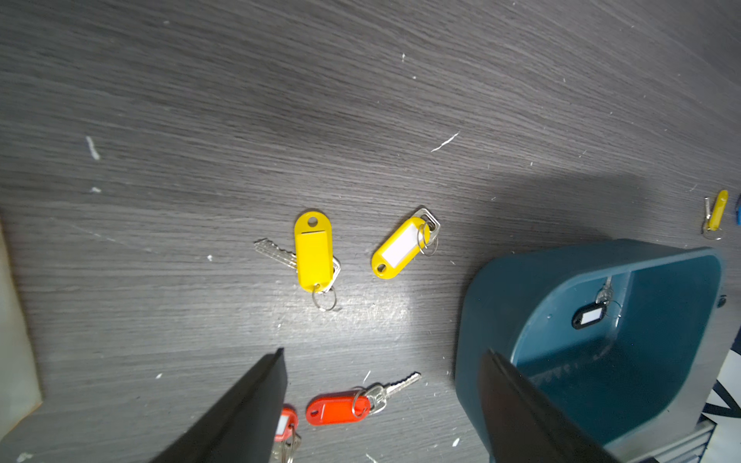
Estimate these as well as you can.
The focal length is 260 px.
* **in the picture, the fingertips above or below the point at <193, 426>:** above
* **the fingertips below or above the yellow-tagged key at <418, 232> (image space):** below
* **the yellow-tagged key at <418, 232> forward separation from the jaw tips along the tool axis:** 9.4 cm
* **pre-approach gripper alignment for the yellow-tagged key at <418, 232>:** right by 2.9 cm, up by 0.3 cm
